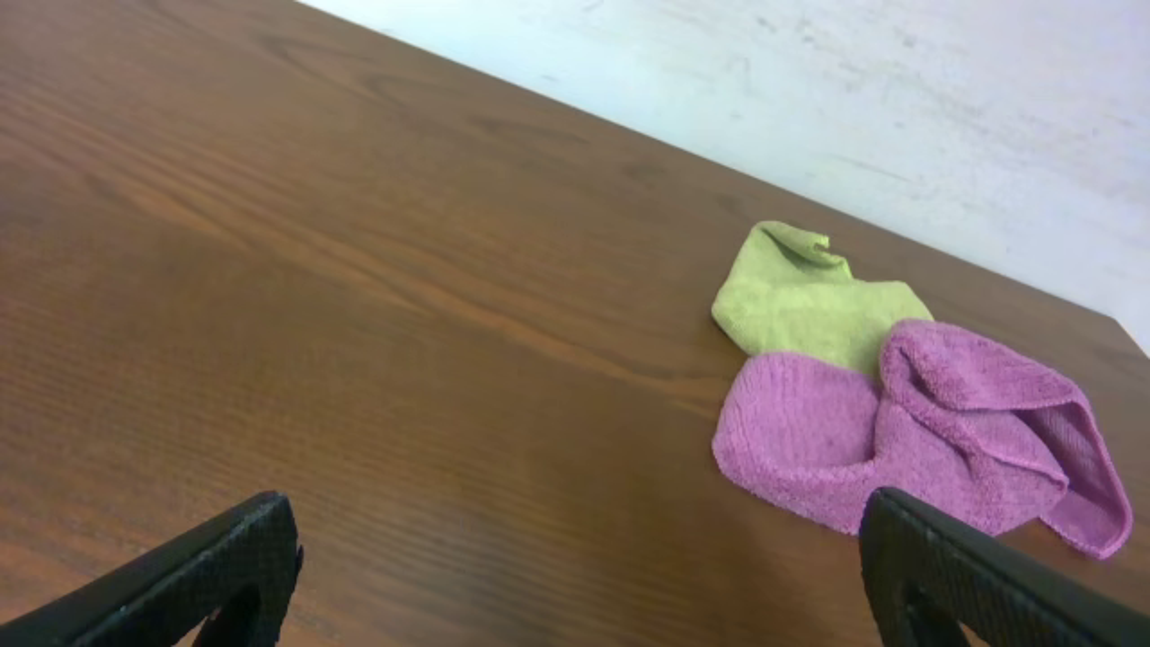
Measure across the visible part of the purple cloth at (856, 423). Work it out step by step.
Actual size ~ 21.8 cm
Opposite edges: (722, 410), (1103, 448)
Size in pixels = sqrt((1103 - 722)**2 + (448 - 410)**2) = 383 px
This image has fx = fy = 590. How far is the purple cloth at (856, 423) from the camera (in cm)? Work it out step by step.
Distance = focal length * actual size / size in pixels = 590 * 21.8 / 383 = 33.6 cm
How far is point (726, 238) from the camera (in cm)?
48.7
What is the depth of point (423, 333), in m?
0.312
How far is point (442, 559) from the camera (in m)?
0.232
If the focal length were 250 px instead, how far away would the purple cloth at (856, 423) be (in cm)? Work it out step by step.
Distance = focal length * actual size / size in pixels = 250 * 21.8 / 383 = 14.2 cm
